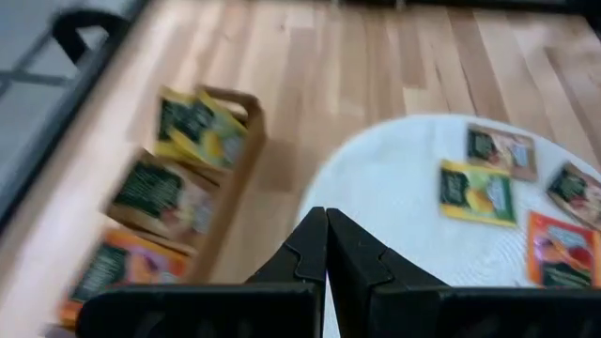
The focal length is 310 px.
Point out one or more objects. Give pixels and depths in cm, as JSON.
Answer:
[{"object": "mat", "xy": [394, 189], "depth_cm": 33.3}]

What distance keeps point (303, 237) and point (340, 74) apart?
0.384m

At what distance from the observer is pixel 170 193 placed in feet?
0.904

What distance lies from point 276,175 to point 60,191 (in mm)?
235

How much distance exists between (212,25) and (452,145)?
39.9cm

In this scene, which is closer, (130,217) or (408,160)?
(130,217)

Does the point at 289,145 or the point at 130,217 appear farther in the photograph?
the point at 289,145

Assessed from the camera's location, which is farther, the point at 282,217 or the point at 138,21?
the point at 138,21

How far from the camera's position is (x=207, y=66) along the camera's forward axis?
43.3 cm

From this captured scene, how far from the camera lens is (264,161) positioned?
351mm

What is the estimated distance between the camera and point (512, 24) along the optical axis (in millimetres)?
499

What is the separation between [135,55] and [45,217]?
25.4 cm

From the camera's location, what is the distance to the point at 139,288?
0.034m

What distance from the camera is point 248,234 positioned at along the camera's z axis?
1.003ft

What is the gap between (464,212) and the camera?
317 mm

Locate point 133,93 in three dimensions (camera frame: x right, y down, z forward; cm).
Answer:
(-22.6, -10.5, 40.3)

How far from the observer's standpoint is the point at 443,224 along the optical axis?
0.312 metres

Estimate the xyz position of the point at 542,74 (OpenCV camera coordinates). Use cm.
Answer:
(34.8, -14.1, 43.6)
